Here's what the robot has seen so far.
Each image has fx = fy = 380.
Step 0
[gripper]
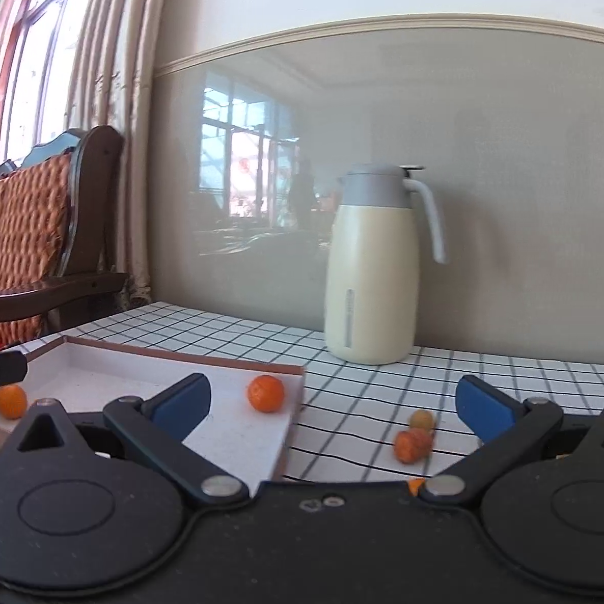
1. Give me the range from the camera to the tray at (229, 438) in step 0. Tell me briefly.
Roughly 32.3 centimetres from the viewpoint.
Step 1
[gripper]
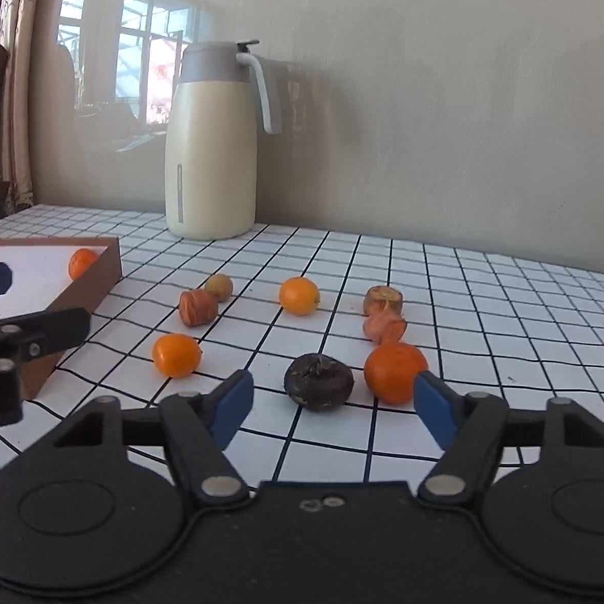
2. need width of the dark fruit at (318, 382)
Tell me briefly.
Approximately 4.2 centimetres.
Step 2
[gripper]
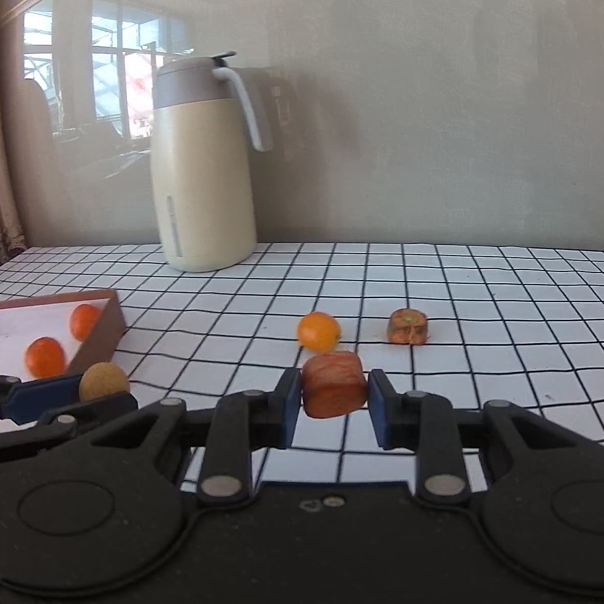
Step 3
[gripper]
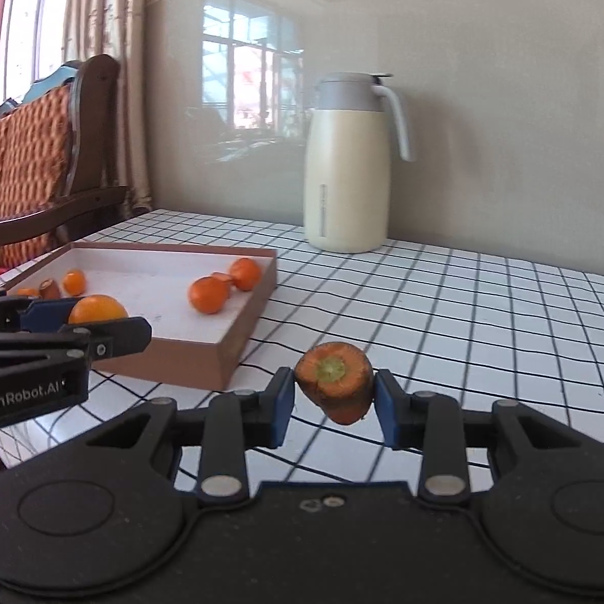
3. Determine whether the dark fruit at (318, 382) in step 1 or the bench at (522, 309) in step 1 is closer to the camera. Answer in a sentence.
The dark fruit is nearer.
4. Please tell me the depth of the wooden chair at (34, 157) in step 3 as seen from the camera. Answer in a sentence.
It's 70.4 centimetres away.
